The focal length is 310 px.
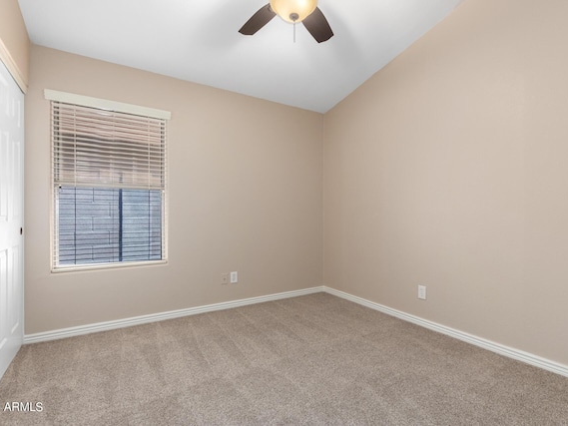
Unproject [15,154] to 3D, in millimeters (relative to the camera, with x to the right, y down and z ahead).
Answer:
(-1988, -437, 2331)

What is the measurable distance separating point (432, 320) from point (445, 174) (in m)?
1.38

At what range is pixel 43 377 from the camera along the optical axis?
81.7 inches

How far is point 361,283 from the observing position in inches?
144

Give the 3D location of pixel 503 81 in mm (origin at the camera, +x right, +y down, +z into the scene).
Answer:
(1725, -1034, 2358)

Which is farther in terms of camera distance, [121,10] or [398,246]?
[398,246]

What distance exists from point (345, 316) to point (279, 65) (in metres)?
2.72

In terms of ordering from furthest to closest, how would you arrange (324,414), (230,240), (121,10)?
(230,240)
(121,10)
(324,414)

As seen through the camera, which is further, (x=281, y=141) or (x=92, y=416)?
(x=281, y=141)

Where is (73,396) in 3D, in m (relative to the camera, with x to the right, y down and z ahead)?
(-1.25, 1.09, 1.86)

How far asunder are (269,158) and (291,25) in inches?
58.9

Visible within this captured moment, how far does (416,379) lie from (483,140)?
6.32ft

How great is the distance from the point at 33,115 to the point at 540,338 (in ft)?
14.1

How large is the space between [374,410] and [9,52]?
3.18 meters

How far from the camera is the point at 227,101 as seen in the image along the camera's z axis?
350 cm

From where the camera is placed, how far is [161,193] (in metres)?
3.22

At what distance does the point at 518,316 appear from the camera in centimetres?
227

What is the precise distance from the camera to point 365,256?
3591mm

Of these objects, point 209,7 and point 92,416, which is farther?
point 209,7

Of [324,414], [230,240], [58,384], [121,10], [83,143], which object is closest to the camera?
[324,414]

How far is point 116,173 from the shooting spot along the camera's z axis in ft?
9.75

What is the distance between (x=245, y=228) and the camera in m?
3.63

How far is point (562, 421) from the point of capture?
1591 mm
